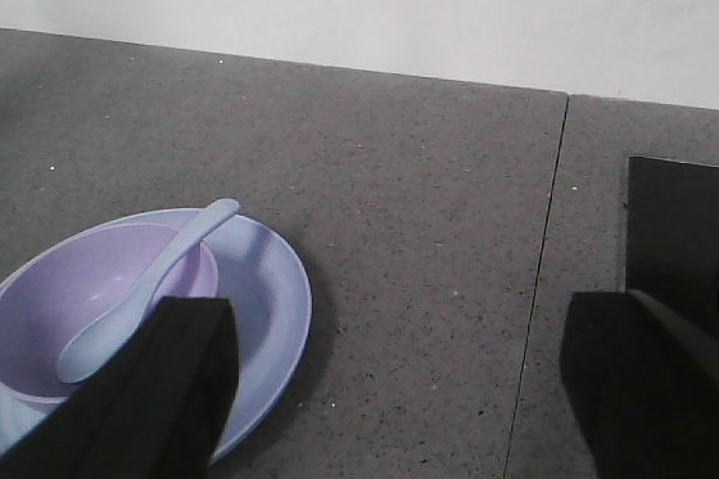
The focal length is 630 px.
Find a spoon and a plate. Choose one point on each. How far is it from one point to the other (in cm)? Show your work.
Spoon: at (98, 340), depth: about 42.8 cm
Plate: at (263, 280), depth: about 45.6 cm
Offset in the image plane: about 11.0 cm
Depth offset = 45.6 - 42.8 = 2.8 cm
Total distance = sqrt(offset in the image plane^2 + depth offset^2) = sqrt(11.0^2 + 2.8^2) = 11.4 cm
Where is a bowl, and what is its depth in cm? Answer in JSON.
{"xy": [81, 276], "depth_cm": 43.6}
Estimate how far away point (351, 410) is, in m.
0.385
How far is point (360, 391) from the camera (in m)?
0.395
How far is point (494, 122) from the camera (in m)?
0.625
